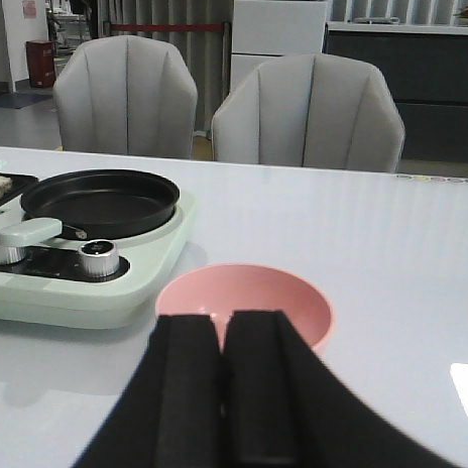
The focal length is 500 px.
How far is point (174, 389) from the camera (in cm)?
8.7
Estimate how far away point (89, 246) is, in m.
0.413
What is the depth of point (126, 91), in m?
1.797
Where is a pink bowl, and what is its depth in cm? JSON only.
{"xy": [216, 290], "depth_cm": 42.3}
